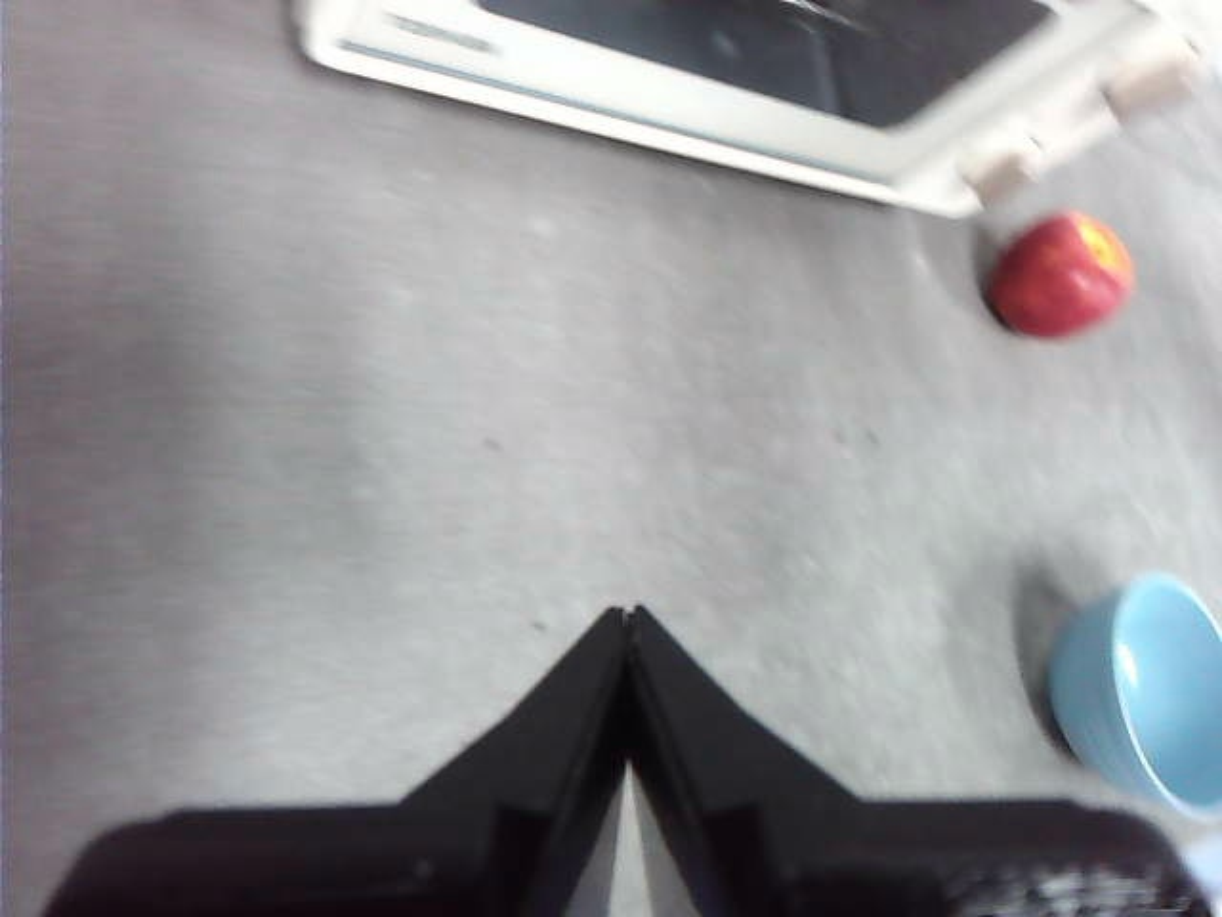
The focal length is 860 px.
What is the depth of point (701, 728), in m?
0.092
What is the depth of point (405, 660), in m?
0.301
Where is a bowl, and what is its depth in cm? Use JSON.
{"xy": [1142, 694], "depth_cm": 49.0}
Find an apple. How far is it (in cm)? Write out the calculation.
Location: (1060, 272)
Endpoints: (1021, 231), (1095, 326)
Size in pixels = √((1095 − 1021)² + (326 − 231)²) = 120 px
True size ≈ 7.1 cm
Distance = focal length × true size / size in pixels = 860 × 7.1 / 120 = 50.9 cm
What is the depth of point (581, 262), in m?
0.388
